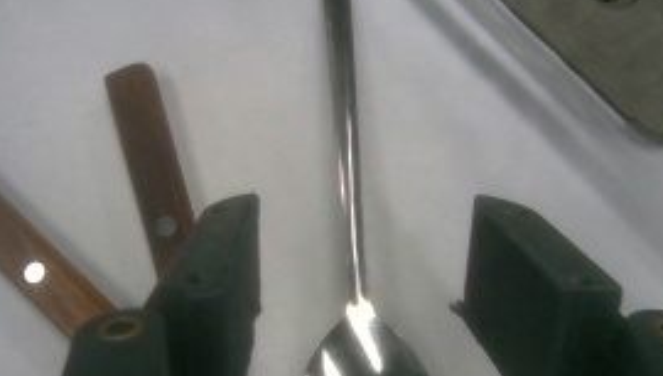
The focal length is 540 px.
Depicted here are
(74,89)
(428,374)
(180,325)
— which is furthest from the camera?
(74,89)

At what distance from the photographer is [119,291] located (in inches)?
6.13

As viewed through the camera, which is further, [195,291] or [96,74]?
[96,74]

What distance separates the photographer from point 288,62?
0.614ft

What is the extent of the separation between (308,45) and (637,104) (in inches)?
4.19

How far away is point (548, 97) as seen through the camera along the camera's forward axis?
6.95 inches

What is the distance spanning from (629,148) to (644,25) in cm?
4.0

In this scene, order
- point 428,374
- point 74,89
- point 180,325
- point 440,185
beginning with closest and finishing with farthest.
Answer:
1. point 180,325
2. point 428,374
3. point 440,185
4. point 74,89

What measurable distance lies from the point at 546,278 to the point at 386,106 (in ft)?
0.366

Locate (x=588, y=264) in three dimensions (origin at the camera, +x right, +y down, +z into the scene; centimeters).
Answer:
(3.6, 1.1, 7.6)

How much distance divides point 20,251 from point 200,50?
8.9cm

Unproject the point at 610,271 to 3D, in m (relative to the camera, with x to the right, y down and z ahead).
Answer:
(0.079, 0.024, 0.153)

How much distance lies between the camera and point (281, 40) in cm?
19.1

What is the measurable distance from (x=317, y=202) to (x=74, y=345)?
10.7cm

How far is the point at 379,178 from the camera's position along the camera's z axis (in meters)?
0.168

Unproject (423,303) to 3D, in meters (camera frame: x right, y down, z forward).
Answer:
(0.026, 0.033, 0.151)

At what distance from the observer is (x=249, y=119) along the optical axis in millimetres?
178

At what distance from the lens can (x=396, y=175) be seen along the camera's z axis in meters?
0.168

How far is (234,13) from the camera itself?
0.197 meters

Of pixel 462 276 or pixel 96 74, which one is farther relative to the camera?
pixel 96 74

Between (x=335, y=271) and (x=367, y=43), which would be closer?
(x=335, y=271)

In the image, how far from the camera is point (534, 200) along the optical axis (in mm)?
162

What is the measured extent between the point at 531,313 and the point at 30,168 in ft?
0.533
